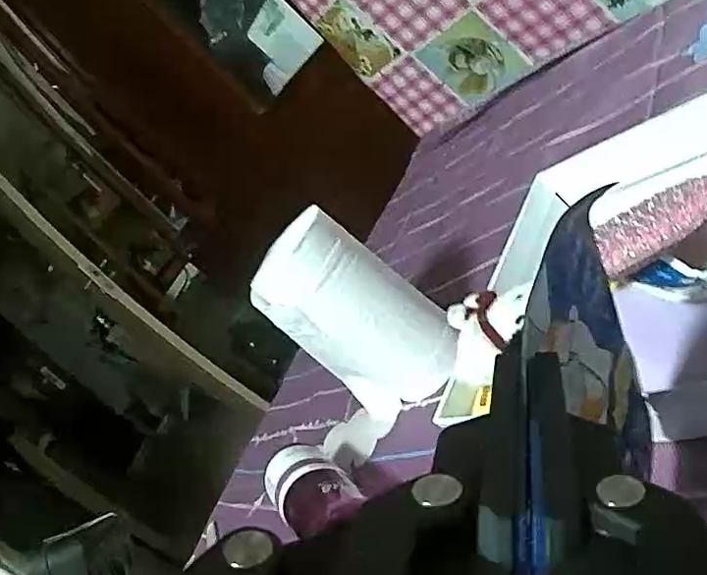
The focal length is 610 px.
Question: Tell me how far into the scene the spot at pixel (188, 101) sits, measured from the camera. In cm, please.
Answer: 113.9 centimetres

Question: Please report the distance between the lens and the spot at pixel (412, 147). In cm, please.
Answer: 92.9 centimetres

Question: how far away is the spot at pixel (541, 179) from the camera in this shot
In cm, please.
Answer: 40.0 centimetres

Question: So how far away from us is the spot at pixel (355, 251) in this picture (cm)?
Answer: 40.8 centimetres

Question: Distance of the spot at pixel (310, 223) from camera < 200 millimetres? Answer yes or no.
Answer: no

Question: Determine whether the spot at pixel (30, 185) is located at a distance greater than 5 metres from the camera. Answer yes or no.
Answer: no

